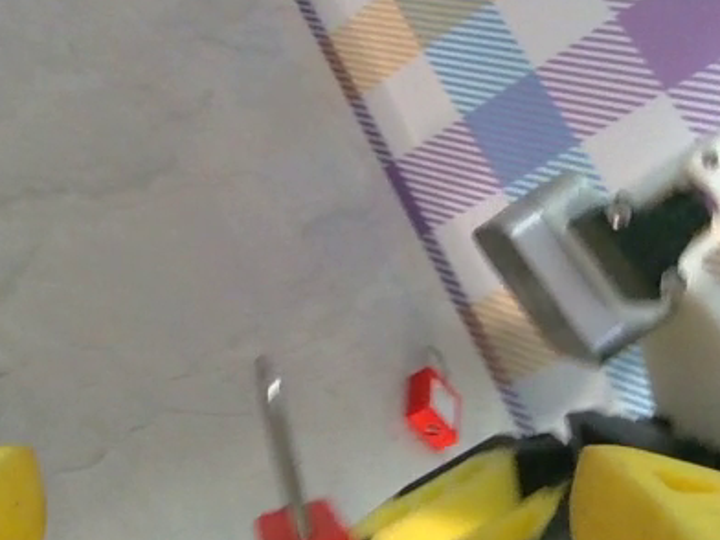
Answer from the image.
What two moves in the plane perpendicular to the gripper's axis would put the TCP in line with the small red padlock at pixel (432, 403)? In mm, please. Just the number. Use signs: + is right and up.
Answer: +92, -269
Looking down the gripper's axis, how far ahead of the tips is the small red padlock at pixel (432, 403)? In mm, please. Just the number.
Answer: 328
